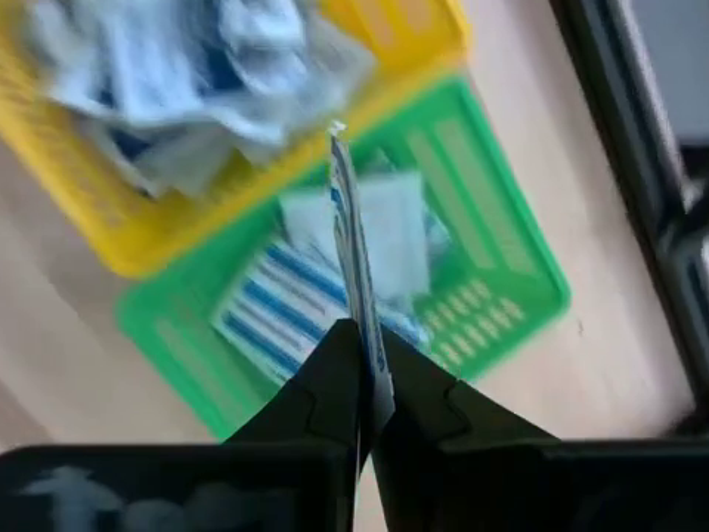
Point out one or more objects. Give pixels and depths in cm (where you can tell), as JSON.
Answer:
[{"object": "yellow bin", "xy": [148, 235], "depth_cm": 17.7}, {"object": "blue-striped packet", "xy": [347, 222]}]

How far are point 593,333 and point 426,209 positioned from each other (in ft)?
0.444

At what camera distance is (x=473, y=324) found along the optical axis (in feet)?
0.755

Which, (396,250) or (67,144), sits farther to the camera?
(396,250)

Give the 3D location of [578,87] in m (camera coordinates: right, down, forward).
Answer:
(0.117, -0.093, 0.258)

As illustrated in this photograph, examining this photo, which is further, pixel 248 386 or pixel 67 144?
pixel 248 386

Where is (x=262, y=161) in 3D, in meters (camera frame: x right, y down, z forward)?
(-0.036, -0.040, 0.184)

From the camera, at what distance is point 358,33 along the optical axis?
0.211 metres

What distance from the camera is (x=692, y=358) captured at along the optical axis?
313 millimetres

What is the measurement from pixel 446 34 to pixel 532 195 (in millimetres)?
114

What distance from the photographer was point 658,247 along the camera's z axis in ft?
0.870

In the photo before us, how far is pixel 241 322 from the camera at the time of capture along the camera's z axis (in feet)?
0.697

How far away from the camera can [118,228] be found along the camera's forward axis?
16.6cm

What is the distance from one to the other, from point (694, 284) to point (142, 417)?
31.1 cm

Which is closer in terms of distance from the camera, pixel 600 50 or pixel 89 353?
pixel 89 353

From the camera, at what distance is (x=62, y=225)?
20.0cm

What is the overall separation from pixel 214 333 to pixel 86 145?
97 mm

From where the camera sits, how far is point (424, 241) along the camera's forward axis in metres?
0.230
